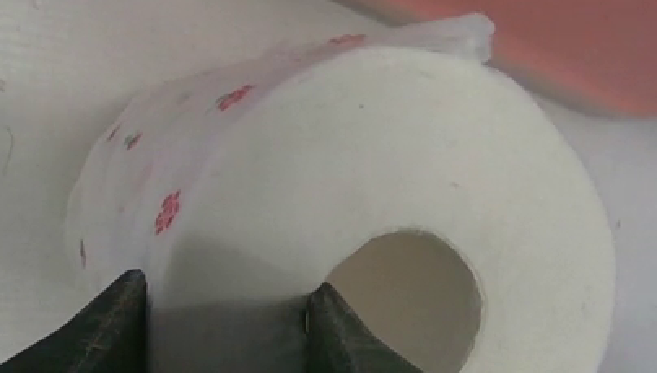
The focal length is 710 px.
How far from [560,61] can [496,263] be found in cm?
22.1

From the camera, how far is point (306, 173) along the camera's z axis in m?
0.130

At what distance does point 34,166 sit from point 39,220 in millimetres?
21

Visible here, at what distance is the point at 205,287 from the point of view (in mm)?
123

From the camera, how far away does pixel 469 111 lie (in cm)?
14.3

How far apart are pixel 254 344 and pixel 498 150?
0.063 meters

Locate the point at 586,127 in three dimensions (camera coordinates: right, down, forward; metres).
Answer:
(0.140, -0.032, 0.402)

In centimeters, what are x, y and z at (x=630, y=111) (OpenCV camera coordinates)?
(15.4, -3.8, 37.9)

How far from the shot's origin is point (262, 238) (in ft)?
0.417

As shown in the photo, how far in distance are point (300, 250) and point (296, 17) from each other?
192mm

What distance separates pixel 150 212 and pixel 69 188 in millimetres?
139

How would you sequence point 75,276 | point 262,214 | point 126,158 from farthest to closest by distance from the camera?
point 75,276 > point 126,158 > point 262,214

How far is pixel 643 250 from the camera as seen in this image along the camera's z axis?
44.0 centimetres

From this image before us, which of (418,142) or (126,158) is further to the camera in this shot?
(126,158)

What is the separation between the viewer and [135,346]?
0.114 metres

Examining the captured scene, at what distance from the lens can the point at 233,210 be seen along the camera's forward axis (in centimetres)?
12.4

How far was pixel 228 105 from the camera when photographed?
0.450 feet

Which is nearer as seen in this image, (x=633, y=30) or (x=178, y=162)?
(x=178, y=162)

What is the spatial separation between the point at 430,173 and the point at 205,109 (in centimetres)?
4.8

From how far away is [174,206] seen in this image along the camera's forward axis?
124mm

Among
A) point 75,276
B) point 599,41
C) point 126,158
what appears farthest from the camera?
point 599,41

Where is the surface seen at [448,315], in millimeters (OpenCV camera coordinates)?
(26, 28, 156)

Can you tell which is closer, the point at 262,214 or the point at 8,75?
the point at 262,214
